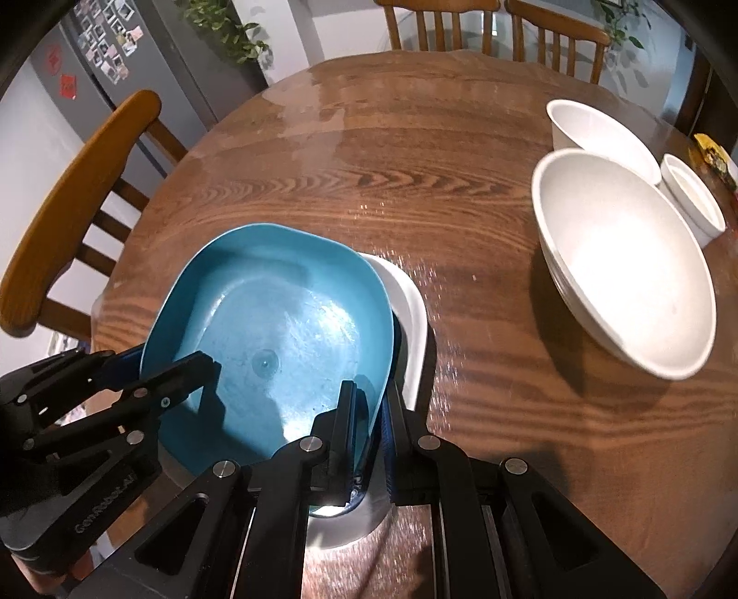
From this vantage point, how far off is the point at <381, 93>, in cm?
26.7 cm
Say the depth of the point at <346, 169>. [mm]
210 mm
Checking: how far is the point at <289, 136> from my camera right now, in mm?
252 mm
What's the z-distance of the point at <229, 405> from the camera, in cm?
13.1 cm
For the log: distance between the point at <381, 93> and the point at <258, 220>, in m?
0.229 m
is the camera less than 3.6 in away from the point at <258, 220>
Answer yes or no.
No
